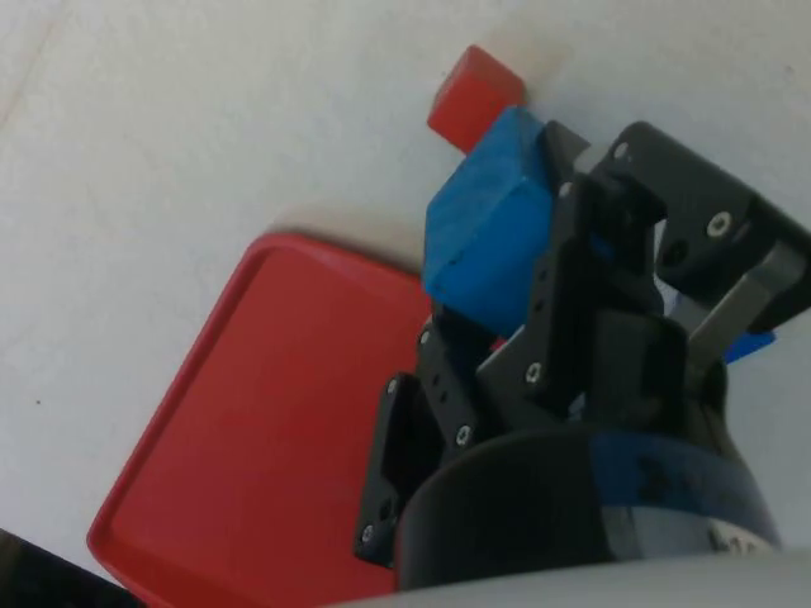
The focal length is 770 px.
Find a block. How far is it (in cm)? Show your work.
Location: (479, 88)
Edges: (448, 139), (502, 65)
Apparent size = √((502 - 448)² + (139 - 65)²) = 92 px
Real size ≈ 3.9 cm
Distance = focal length × real size / apparent size = 770 × 3.9 / 92 = 32.6 cm
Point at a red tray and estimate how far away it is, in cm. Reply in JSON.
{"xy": [229, 509], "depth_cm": 54.1}
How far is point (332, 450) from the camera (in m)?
0.488
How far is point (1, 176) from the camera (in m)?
0.394
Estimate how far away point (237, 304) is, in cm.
42.2
